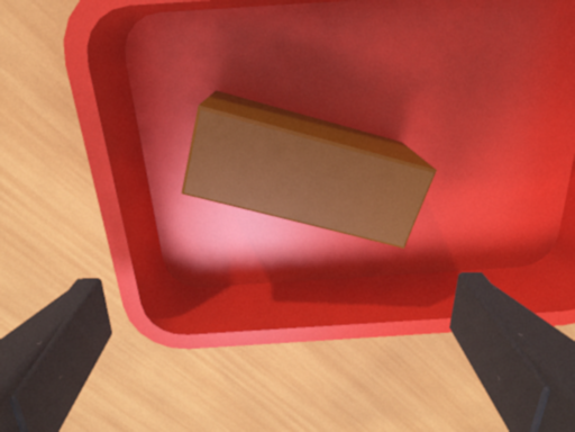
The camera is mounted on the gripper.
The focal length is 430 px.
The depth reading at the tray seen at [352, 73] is 0.14 m.
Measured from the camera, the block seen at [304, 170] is 0.12 m away.
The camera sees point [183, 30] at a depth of 0.14 m.
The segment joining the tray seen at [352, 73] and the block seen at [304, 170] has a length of 0.05 m.
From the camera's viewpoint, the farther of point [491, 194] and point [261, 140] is point [491, 194].
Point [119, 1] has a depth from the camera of 0.11 m.
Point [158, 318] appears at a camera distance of 0.15 m.
